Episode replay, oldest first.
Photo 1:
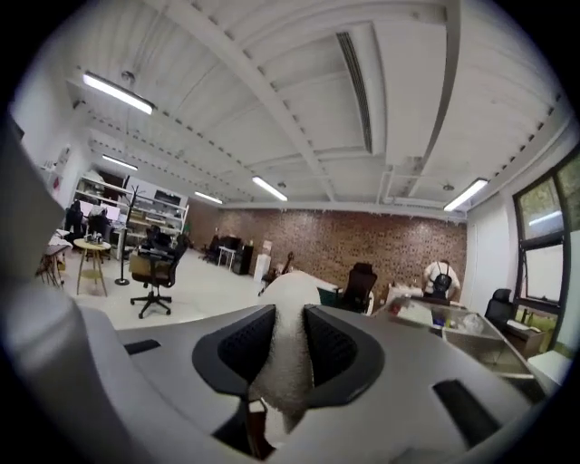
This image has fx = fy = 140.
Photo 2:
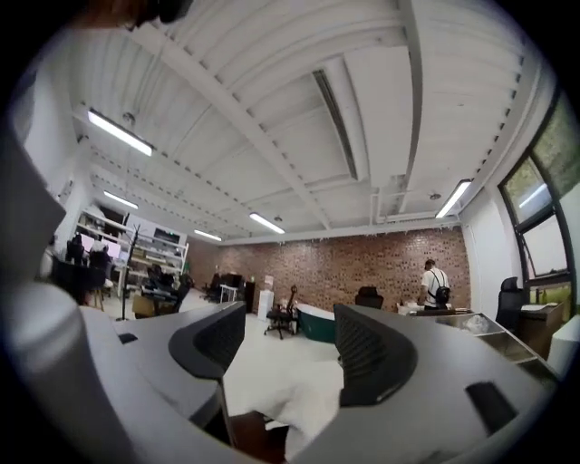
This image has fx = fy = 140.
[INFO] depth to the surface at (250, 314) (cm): 433
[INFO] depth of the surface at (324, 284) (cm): 367
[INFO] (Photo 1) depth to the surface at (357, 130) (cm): 152
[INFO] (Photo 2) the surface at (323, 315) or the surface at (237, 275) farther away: surface at (237, 275)
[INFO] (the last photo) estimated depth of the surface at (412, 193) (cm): 220
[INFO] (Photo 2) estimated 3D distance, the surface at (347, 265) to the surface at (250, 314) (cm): 368
